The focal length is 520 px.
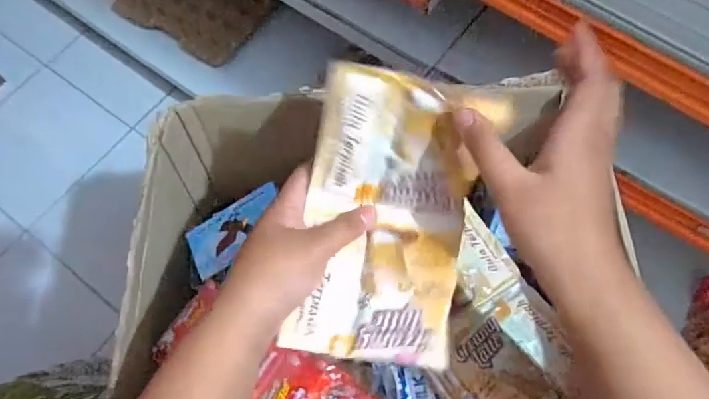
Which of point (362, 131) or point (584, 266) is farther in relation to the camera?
point (362, 131)

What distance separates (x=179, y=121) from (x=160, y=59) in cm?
73.1

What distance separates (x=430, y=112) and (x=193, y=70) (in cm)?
87.8

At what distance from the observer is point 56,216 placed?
1.059 m

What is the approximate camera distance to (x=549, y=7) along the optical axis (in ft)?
1.568

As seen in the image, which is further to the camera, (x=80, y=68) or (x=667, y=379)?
(x=80, y=68)

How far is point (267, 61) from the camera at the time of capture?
3.413 feet

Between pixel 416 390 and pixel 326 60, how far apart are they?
690 millimetres

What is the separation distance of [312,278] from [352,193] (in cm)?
6.7

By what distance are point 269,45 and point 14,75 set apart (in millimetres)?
618

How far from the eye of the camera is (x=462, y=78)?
0.669m

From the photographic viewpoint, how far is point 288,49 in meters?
1.035

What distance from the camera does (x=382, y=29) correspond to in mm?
714

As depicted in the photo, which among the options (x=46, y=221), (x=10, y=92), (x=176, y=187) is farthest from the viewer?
(x=10, y=92)

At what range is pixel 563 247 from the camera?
0.292 metres

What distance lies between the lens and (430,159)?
345 mm

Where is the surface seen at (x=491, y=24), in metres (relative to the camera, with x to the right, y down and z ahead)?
(0.175, -0.223, 0.661)

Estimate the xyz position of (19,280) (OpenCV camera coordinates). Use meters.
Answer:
(-0.652, 0.159, 1.010)

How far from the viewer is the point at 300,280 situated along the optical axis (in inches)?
13.25

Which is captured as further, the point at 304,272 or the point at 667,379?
the point at 304,272

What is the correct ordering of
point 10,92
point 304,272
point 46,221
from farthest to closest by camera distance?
point 10,92, point 46,221, point 304,272

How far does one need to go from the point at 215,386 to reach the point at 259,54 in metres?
0.858

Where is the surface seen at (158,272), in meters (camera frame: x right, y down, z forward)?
(-0.177, 0.066, 0.469)
